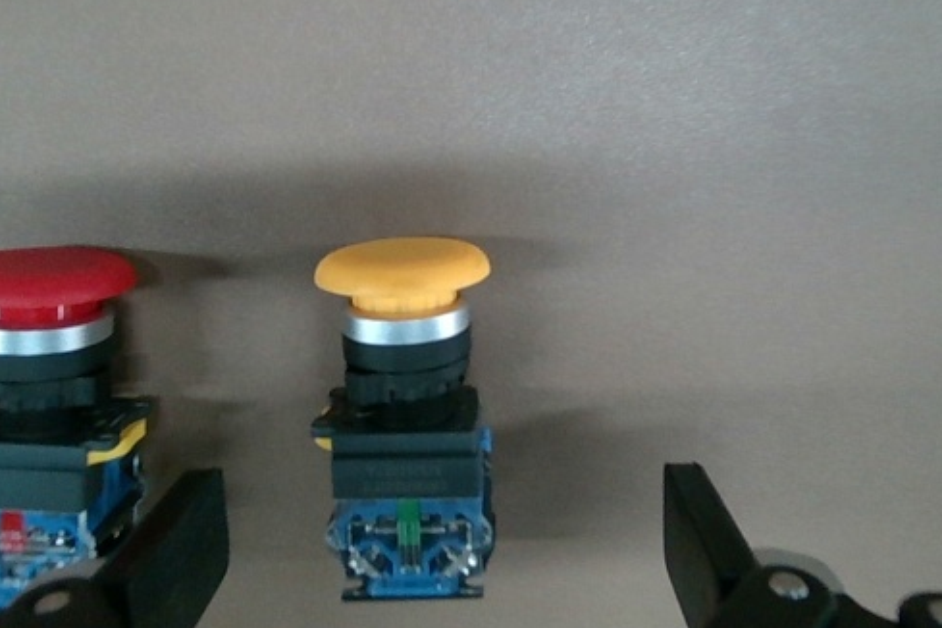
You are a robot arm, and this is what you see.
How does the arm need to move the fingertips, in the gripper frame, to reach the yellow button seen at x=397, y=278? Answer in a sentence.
Reaching the yellow button seen at x=397, y=278 means the fingers travel 1.0 cm to the left, 4.5 cm up and 0.0 cm forward.
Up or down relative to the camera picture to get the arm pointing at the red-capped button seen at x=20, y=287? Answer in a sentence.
To be aimed dead at the red-capped button seen at x=20, y=287, I should move in my camera view up.
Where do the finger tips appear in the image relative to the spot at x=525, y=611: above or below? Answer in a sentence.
The finger tips appear above the spot at x=525, y=611 in the image.
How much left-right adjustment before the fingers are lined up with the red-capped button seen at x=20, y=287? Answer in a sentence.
To be in line with the red-capped button seen at x=20, y=287, the fingertips should slide 9.0 cm to the left.
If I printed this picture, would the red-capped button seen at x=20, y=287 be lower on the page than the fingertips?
No.
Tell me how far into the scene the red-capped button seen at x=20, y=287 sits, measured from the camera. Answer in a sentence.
The red-capped button seen at x=20, y=287 sits 15.7 cm from the camera.
